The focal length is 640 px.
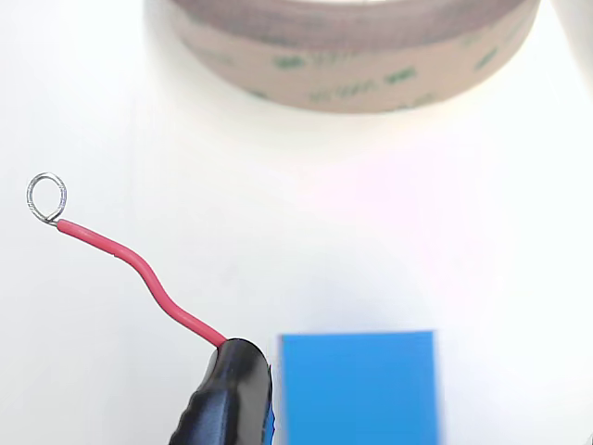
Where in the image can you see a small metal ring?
[46,197]

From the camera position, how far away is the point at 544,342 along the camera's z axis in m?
0.248

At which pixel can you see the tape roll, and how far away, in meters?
(352, 51), 0.248 meters

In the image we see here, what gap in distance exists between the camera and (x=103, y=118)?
0.298 metres

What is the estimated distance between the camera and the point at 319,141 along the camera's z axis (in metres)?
0.286

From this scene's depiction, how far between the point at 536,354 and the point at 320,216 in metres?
0.110

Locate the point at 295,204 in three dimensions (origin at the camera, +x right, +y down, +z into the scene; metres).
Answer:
(-0.008, -0.009, 0.276)

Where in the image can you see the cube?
(359, 386)

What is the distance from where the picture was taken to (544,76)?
0.958 ft

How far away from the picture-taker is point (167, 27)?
31.4cm

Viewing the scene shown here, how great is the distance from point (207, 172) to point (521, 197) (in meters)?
0.141

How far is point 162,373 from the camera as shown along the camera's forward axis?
0.829 feet

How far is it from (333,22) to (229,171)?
8.1cm

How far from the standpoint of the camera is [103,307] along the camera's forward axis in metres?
0.264

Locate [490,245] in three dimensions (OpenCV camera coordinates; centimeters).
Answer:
(7.6, 0.9, 26.5)

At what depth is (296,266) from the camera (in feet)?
0.874
